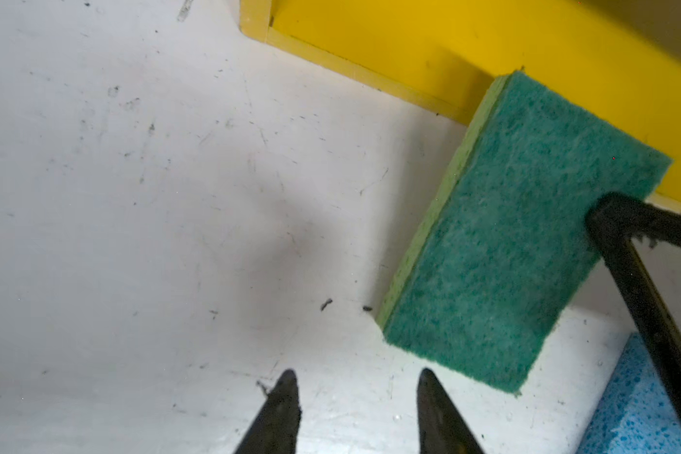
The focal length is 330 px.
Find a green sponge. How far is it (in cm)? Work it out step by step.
Location: (502, 255)
Endpoints: (441, 364), (588, 111)
Size in pixels = sqrt((588 - 441)**2 + (364 - 111)**2) = 293 px
Physical size ~ 11.2 cm
Distance = focal length * physical size / size in pixels = 330 * 11.2 / 293 = 12.6 cm
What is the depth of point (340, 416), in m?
0.14
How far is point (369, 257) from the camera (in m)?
0.16
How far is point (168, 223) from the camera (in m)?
0.13
